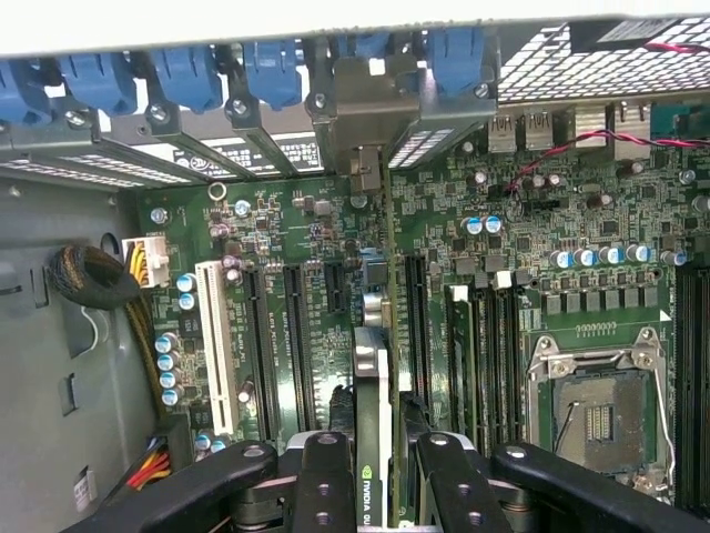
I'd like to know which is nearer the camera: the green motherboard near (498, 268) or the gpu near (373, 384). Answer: The gpu
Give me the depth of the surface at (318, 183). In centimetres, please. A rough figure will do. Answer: Approx. 22 cm
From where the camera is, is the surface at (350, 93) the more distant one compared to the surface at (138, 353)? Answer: No
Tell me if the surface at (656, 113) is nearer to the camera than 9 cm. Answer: No
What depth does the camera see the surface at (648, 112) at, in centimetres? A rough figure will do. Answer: Approx. 19 cm
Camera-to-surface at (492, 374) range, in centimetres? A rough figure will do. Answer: Approx. 23 cm
